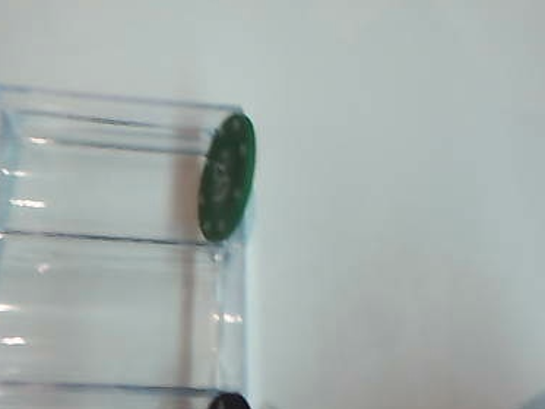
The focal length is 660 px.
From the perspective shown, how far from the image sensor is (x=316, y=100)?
24.4 centimetres

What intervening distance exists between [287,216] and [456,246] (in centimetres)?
5.8

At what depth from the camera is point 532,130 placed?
0.261 metres

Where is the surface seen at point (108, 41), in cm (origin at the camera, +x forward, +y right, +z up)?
(23.3, -5.9, 5.9)

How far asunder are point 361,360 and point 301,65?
0.358 ft

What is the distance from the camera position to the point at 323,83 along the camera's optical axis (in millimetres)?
248

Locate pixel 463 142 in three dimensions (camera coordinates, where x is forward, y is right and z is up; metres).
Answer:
(0.251, 0.069, 0.023)

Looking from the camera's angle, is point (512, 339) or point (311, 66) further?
point (311, 66)

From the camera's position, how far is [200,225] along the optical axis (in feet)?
0.662

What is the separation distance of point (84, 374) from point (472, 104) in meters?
0.172

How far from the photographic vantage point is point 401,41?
0.876 feet

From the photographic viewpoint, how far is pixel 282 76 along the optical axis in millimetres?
245

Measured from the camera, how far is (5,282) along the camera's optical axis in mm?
185

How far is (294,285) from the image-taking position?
209mm

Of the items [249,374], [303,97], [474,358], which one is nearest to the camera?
[249,374]

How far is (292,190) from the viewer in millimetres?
225

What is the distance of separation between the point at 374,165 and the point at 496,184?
4.4cm

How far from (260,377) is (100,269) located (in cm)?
5.6

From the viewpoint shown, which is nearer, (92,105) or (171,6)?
(92,105)

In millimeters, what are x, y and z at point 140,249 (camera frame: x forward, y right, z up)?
(200, -40, -14)

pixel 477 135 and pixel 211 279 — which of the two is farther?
pixel 477 135

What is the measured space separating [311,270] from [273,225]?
0.061 ft

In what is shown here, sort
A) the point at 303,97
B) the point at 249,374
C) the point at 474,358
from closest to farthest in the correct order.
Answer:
1. the point at 249,374
2. the point at 474,358
3. the point at 303,97
